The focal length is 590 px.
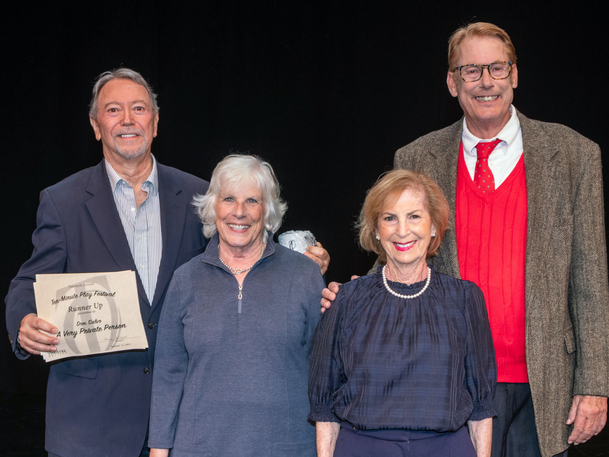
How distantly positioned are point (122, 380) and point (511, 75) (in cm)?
175

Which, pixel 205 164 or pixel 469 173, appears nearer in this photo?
pixel 469 173

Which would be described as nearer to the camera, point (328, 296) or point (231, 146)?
point (328, 296)

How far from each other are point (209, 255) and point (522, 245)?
106cm

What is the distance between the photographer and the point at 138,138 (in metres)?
2.25

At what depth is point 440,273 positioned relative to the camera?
5.92 ft

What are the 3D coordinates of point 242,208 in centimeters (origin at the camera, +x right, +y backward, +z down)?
(-21, -200, -7)

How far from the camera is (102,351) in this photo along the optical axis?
1.97 m

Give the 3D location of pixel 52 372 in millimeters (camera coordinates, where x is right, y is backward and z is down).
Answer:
(-908, -2127, 519)

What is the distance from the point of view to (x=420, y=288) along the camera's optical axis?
1.75m

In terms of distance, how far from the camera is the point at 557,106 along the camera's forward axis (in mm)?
4319

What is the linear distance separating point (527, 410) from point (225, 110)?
3.28 m

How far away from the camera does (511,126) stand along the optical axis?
2.10 m

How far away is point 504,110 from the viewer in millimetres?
2071

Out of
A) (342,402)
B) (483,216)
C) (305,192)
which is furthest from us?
(305,192)

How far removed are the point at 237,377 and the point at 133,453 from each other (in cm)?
54

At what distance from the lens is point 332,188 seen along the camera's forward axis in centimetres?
447

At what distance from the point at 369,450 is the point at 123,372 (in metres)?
0.95

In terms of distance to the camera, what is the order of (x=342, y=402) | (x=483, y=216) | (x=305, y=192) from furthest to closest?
(x=305, y=192) → (x=483, y=216) → (x=342, y=402)

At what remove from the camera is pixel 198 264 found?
2028mm

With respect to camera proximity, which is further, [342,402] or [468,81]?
[468,81]

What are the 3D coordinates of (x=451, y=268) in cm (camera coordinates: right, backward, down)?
(51, -203, 14)

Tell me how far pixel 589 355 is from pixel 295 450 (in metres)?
1.01
